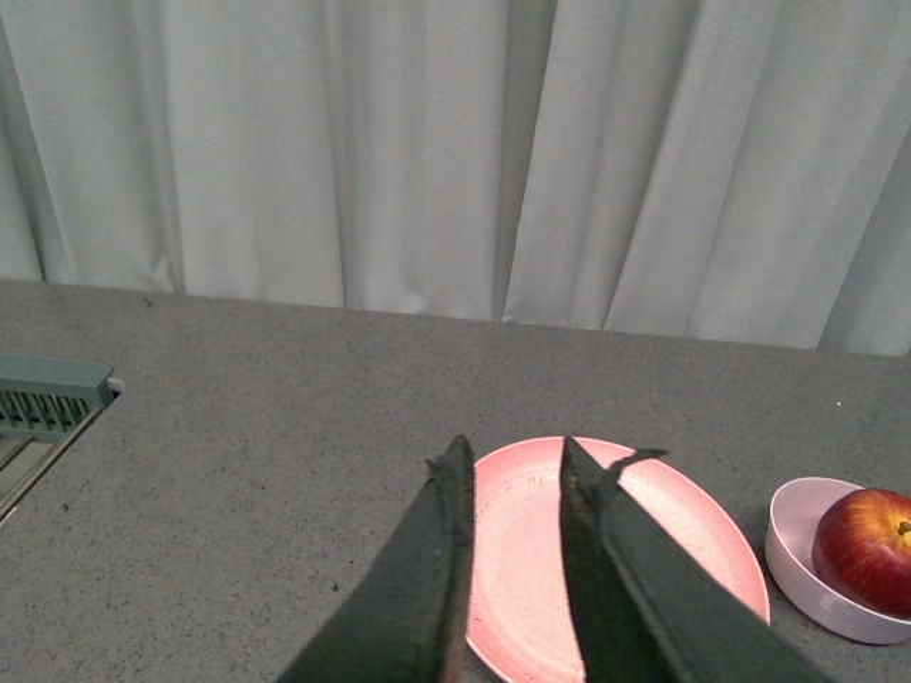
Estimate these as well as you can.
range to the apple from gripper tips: 39.0 centimeters
